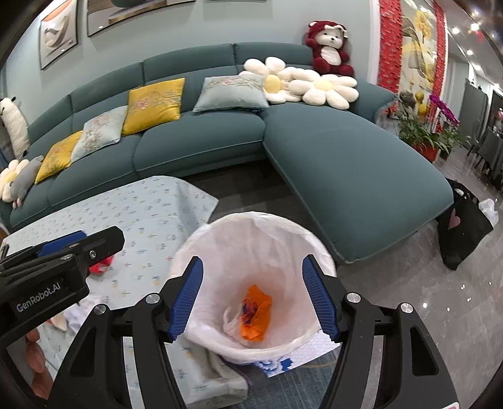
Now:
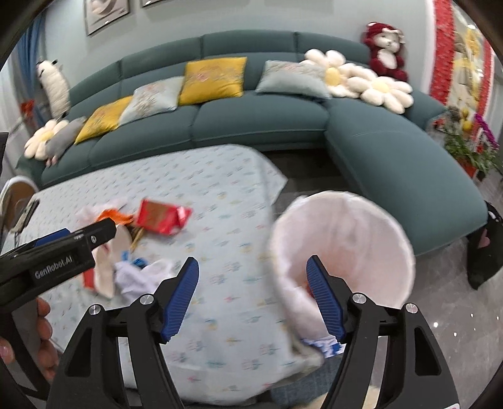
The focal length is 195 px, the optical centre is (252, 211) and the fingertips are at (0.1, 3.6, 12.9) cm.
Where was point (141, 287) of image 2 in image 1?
[76, 320]
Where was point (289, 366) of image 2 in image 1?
[202, 389]
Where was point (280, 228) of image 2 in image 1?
[179, 260]
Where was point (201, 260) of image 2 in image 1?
[122, 295]
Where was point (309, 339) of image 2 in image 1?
[237, 360]
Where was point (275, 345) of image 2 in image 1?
[183, 370]
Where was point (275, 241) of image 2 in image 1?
[175, 272]
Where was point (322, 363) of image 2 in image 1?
[249, 385]
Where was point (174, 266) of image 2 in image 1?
[104, 301]
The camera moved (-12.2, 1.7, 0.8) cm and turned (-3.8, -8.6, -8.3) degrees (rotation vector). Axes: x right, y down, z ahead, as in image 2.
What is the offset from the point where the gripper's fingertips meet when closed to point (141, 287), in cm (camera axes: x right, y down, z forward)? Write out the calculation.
In image 1: (76, 320)
Lens distortion: too large to triangulate
Depth ~ 23.5 cm
Right of the camera ~ -16.2 cm
Down from the camera ~ 11.0 cm
Offset = (right, down, depth) - fingertips = (-16.2, 11.0, 23.5) - (0.1, 3.6, 12.9) = (-16.3, 7.4, 10.6) cm
Would the fingertips close on that exact spot? no
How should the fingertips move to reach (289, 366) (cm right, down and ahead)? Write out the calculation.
In image 1: (202, 389)
Lens distortion: too large to triangulate
Depth ~ 19.0 cm
Right of the camera ~ 4.7 cm
Down from the camera ~ 19.9 cm
Offset = (right, down, depth) - fingertips = (4.7, 19.9, 19.0) - (0.1, 3.6, 12.9) = (4.6, 16.3, 6.1) cm
Would the fingertips close on that exact spot? no
